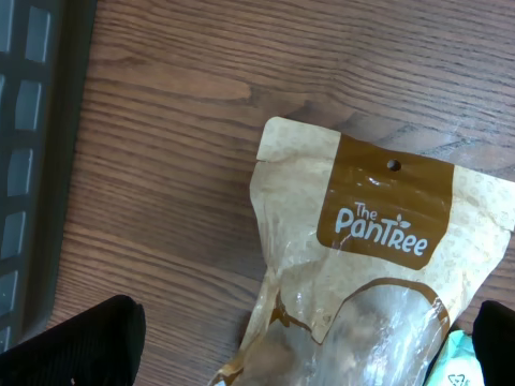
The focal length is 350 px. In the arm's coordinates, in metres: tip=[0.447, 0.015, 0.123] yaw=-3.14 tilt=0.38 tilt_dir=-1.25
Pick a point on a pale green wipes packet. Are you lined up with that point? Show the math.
Pale green wipes packet: at (452, 369)
Going straight down, the gripper lands at: (323, 244)
Gap right in the image ≈ 0.075 m
Gap up in the image ≈ -0.078 m
Image right, in the arm's axes = (cos(yaw), sin(yaw)) = (cos(-3.14), sin(-3.14)) = (-1.000, -0.002)
Image up, in the arm's axes = (-sin(yaw), cos(yaw)) = (0.002, -1.000)
Move = gap right × image right + gap up × image up = 0.075 × (-1.000, -0.002) + (-0.078) × (0.002, -1.000) = (-0.075, 0.078) m
New position = tip + move = (0.447, 0.015) + (-0.075, 0.078) = (0.372, 0.093) m
Distance to move = √((-0.075)² + 0.078²) = 0.108 m
Lined up (within 0.02 m)? 0.108 ≥ 0.02, so no
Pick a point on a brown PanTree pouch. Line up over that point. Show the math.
Brown PanTree pouch: at (385, 223)
Going straight down, the gripper lands at: (323, 244)
Gap right in the image ≈ 0.032 m
Gap up in the image ≈ 0.011 m
Image right, in the arm's axes = (cos(yaw), sin(yaw)) = (cos(-3.14), sin(-3.14)) = (-1.000, -0.002)
Image up, in the arm's axes = (-sin(yaw), cos(yaw)) = (0.002, -1.000)
Move = gap right × image right + gap up × image up = 0.032 × (-1.000, -0.002) + 0.011 × (0.002, -1.000) = (-0.032, -0.011) m
New position = tip + move = (0.447, 0.015) + (-0.032, -0.011) = (0.415, 0.004) m
Distance to move = √((-0.032)² + (-0.011)²) = 0.034 m
Already lined up (within 0.02 m)? 0.034 ≥ 0.02, so no
